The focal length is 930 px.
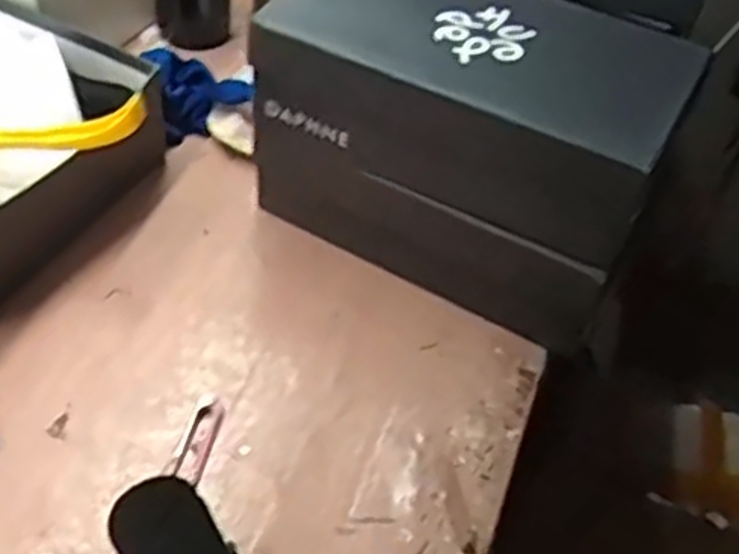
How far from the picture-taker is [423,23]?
68.6cm

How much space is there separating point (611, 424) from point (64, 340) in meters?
0.591

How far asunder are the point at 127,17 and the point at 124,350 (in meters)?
0.396

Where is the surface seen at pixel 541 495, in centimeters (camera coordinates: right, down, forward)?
(18.0, 23.1, 98.9)

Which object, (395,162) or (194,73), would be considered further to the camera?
(194,73)

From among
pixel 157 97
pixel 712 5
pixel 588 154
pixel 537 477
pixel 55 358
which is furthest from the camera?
pixel 712 5

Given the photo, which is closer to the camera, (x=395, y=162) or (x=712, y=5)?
(x=395, y=162)

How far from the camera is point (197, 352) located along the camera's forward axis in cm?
70.6

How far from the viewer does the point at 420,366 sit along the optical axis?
2.305ft

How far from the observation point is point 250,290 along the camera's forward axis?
2.455ft

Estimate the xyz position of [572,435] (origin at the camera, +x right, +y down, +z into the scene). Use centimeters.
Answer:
(20.6, 16.3, 96.6)

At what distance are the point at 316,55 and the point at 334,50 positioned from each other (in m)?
0.015

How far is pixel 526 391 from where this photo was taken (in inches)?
27.34

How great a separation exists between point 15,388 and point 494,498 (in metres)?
0.347

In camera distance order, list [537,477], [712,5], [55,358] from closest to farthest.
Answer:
[55,358] → [537,477] → [712,5]

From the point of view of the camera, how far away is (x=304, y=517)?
1.991 feet

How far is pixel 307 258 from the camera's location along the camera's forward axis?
2.540ft

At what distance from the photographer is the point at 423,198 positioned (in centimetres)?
69.5

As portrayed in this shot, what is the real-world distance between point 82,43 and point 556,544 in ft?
2.304

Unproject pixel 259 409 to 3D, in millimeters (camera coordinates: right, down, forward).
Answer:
(-80, 96, 665)

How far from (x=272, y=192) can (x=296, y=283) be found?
81mm

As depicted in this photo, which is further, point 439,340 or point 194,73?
point 194,73

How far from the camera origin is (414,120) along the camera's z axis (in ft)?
2.162
